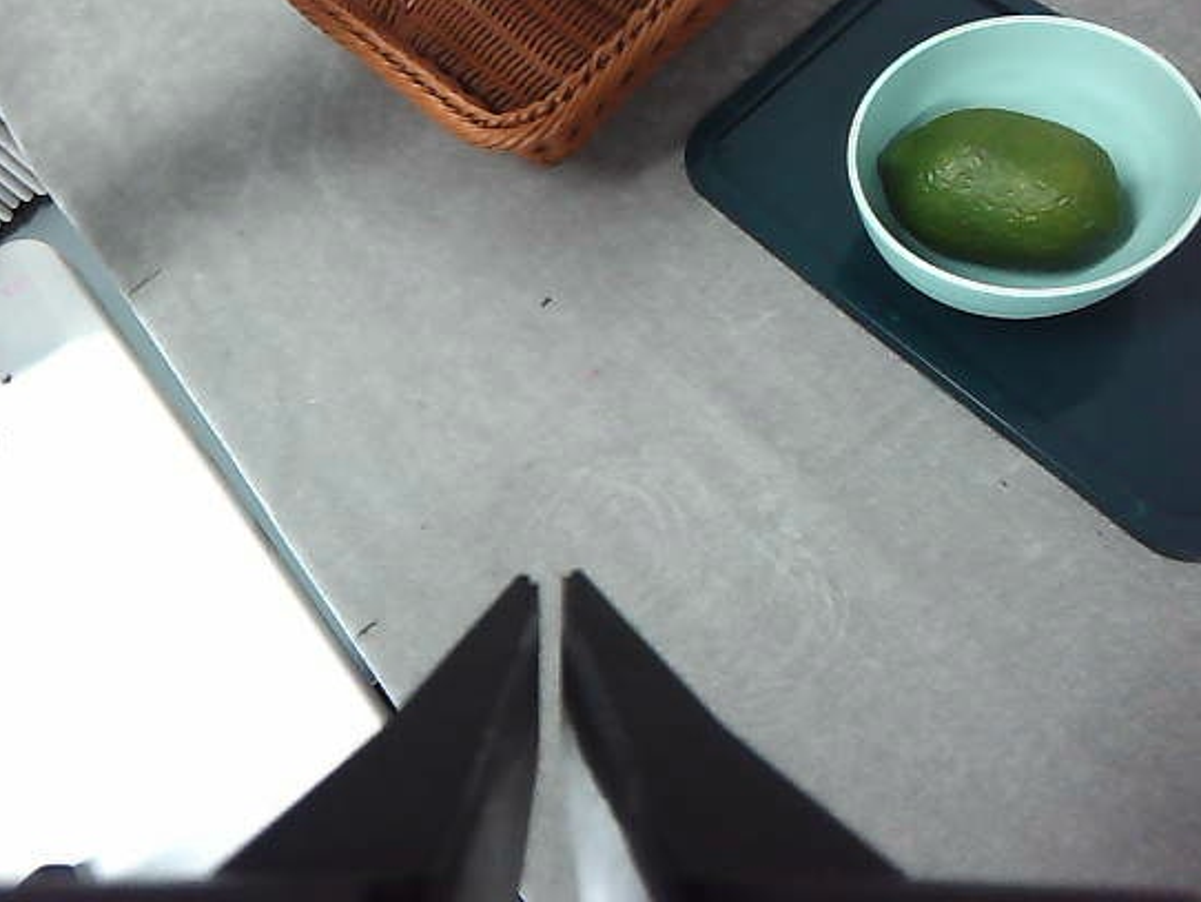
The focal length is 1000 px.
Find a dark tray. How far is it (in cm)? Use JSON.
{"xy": [1126, 428], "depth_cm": 36.2}
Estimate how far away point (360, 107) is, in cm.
52.5
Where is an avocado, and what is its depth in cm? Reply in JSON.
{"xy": [1004, 185], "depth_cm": 35.9}
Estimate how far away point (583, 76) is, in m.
0.410
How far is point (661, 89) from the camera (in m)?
0.482
